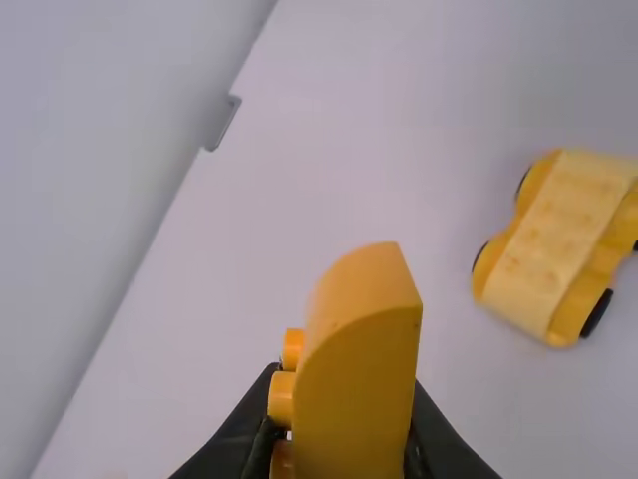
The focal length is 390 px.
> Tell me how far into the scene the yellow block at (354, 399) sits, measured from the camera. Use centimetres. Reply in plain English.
Measured from the camera, the yellow block at (354, 399) is 6.5 centimetres away.
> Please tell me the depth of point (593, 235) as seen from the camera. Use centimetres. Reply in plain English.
The z-distance from the camera to point (593, 235) is 16.9 centimetres.
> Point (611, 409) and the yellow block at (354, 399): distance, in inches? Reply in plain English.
A string stretched from point (611, 409) to the yellow block at (354, 399) would measure 7.1 inches.
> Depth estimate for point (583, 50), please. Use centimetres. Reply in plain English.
Relative to the camera, point (583, 50) sits at a depth of 23.1 centimetres.
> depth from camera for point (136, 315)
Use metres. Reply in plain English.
In camera coordinates, point (136, 315) has a depth of 0.423 metres.
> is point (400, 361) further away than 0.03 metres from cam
Yep
